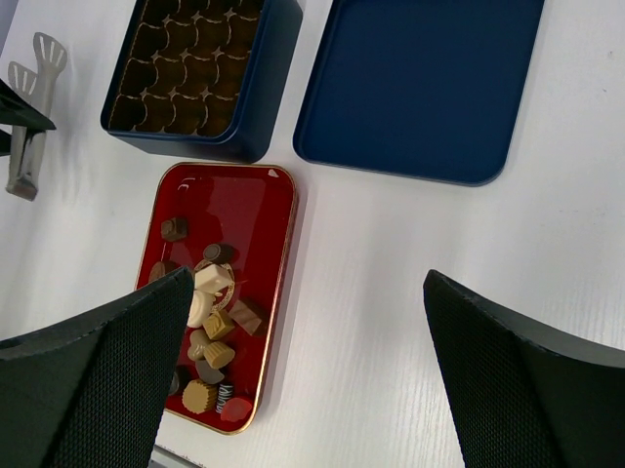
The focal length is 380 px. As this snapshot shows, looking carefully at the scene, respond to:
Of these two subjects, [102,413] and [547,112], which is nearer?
[102,413]

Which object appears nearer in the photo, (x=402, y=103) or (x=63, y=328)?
(x=63, y=328)

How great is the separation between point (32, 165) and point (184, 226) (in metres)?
0.24

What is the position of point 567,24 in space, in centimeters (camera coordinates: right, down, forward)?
(19.5, -16.0, 29.0)

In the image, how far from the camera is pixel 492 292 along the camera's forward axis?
276 millimetres

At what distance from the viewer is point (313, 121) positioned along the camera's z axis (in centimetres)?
36.5

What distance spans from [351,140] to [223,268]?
0.550 ft

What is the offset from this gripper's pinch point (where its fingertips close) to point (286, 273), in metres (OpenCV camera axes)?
(-0.022, 0.018, 0.196)

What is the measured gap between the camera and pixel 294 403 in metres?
0.32

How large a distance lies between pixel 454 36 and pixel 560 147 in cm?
13.0

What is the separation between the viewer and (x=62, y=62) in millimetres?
566

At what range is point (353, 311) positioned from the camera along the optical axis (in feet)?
1.03

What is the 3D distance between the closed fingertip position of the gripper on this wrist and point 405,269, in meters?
0.17

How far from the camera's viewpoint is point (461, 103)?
311 millimetres

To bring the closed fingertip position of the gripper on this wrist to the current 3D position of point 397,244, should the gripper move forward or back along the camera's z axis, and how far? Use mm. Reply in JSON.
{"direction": "forward", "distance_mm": 161}

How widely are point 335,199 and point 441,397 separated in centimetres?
17.9

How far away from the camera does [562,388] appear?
0.07 metres

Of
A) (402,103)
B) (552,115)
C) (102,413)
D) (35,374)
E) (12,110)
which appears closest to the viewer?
(35,374)

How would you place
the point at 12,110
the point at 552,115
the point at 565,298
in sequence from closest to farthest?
the point at 565,298, the point at 552,115, the point at 12,110

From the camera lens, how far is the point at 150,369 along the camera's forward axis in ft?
0.37

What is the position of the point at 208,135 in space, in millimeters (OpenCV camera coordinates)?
(-100, -93, 362)

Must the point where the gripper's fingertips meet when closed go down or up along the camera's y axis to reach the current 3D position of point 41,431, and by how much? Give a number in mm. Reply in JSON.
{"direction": "down", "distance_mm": 18}

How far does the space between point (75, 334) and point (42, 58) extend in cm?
69.2

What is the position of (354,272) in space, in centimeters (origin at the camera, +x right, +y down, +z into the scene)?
(3.4, 3.3, 32.0)

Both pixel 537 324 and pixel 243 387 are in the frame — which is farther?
pixel 243 387

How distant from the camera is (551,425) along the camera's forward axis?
0.07m

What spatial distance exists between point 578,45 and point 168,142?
35.8cm
